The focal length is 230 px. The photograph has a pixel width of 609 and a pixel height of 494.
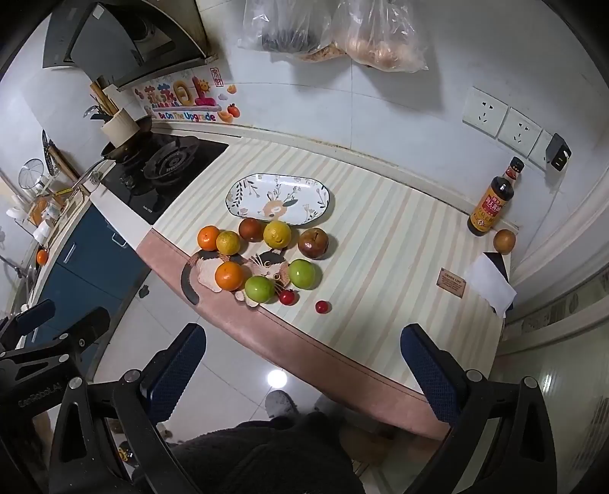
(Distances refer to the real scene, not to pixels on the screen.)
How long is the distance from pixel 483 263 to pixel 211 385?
134.3 centimetres

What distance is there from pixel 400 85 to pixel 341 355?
57.7cm

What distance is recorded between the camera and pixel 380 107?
1.486 ft

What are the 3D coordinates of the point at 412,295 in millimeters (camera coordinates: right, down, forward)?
(232, 78, 458)

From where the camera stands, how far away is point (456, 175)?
480 millimetres

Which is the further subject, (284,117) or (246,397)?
(246,397)

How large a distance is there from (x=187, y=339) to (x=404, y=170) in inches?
25.25

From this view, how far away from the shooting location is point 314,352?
0.43 metres

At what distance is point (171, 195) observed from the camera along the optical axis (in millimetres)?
684

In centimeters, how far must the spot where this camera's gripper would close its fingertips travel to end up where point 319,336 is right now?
33.5

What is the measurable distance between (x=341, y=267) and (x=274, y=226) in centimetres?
17.1

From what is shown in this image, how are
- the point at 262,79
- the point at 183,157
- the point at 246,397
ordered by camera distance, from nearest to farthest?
the point at 262,79
the point at 183,157
the point at 246,397

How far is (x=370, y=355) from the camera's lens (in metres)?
0.41

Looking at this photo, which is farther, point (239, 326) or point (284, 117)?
point (284, 117)

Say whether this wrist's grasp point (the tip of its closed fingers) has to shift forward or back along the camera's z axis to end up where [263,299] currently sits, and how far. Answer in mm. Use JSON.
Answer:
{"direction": "forward", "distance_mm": 324}

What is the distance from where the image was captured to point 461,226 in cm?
51.9

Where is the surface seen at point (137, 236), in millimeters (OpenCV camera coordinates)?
(-532, -72, 625)

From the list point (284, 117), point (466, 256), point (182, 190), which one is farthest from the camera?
point (182, 190)

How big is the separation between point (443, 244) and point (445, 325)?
0.20 metres

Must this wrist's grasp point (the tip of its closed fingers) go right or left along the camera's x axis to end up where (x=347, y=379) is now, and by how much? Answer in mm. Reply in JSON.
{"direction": "right", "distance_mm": 83}

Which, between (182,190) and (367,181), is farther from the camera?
(182,190)

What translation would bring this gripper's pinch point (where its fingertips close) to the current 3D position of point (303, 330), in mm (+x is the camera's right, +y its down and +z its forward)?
(2, 107, 322)

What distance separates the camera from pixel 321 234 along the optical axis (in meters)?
0.49

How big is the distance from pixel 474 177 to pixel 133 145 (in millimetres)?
1285

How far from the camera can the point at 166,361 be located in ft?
0.26

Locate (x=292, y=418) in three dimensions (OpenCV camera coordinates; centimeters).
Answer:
(-4.8, 76.6, 93.4)

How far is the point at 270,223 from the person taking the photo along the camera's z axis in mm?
510
